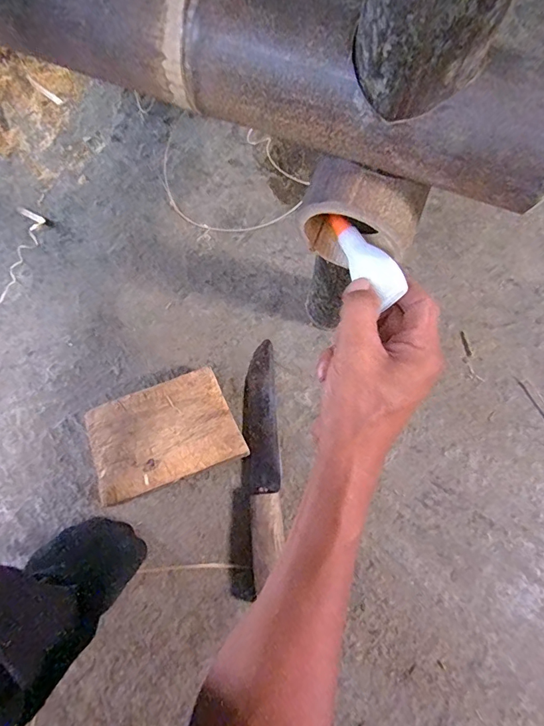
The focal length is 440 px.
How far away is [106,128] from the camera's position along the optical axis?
654 millimetres

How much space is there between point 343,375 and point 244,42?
193 mm

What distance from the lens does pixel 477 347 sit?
1.865 feet

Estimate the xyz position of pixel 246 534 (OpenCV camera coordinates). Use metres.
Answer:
(-0.029, 0.199, 0.514)

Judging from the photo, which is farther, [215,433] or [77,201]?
[77,201]

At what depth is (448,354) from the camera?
56.7 centimetres

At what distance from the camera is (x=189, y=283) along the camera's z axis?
0.598 m

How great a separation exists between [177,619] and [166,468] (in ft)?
0.572

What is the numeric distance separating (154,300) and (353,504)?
418 mm

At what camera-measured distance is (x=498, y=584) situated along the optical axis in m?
0.498

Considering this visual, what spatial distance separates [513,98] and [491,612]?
0.512 m

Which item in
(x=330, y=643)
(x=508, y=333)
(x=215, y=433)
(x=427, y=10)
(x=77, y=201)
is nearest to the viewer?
(x=427, y=10)

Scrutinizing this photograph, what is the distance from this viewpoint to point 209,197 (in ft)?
2.070

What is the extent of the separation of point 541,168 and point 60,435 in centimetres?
54.8

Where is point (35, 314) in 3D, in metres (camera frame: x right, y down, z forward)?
(-0.312, -0.064, 0.591)

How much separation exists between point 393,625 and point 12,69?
92.4cm

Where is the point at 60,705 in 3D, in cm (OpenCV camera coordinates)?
(-22.9, 37.0, 48.0)

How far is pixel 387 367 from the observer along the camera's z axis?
278 mm

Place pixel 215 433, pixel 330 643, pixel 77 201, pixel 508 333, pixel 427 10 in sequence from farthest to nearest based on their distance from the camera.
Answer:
pixel 77 201 > pixel 508 333 > pixel 215 433 > pixel 330 643 > pixel 427 10

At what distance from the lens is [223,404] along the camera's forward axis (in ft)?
1.707

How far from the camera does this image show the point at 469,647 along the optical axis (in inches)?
19.16

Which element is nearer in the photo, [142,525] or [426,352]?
[426,352]

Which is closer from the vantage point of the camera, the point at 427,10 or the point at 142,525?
the point at 427,10
